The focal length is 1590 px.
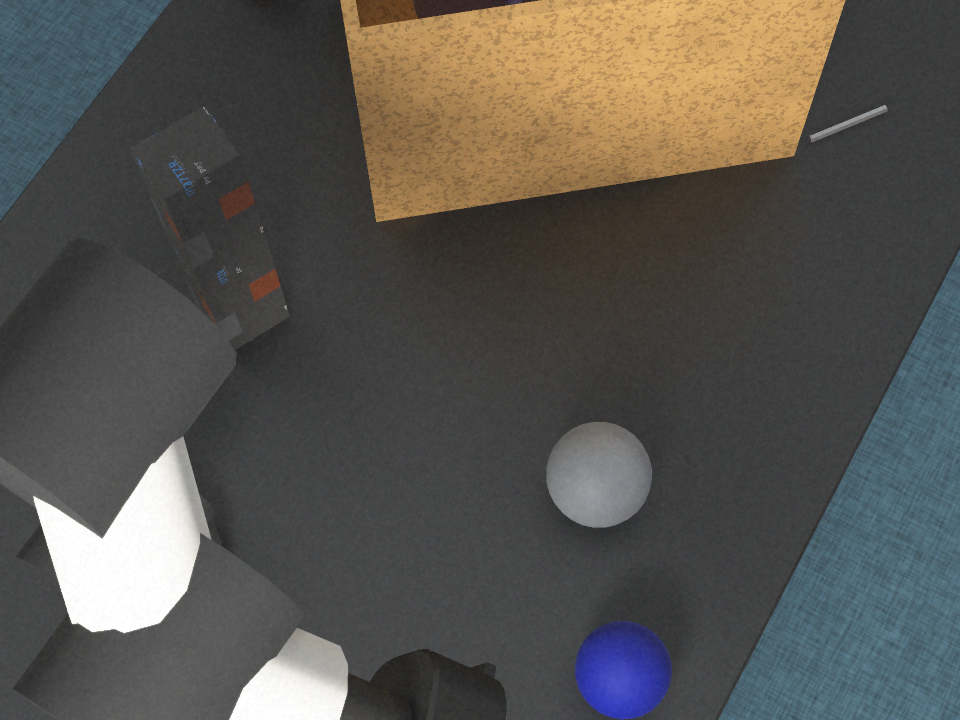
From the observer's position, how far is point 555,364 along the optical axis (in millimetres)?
1068

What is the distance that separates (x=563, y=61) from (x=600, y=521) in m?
0.283

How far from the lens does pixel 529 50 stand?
0.948m

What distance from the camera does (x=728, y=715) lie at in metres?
1.619

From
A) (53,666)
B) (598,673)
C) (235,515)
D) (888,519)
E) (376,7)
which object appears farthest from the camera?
(888,519)

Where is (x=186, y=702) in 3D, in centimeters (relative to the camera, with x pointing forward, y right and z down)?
(59.9, -11.1, 12.9)

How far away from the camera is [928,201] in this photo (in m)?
1.112

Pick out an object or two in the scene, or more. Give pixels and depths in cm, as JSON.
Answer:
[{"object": "ball", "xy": [623, 670], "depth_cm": 93.0}]

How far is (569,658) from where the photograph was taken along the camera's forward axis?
0.991 m

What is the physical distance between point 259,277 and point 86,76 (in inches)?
40.11

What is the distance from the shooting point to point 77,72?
193.1 cm

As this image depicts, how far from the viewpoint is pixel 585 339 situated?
107.5cm

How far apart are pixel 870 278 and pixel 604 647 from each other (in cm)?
33.4

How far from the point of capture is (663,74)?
0.998 m

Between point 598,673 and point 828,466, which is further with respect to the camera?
point 828,466

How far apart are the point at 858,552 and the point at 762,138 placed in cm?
71.7

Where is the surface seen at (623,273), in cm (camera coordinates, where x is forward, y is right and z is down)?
(109.4, 9.9, -6.0)

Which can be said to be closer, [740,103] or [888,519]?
[740,103]
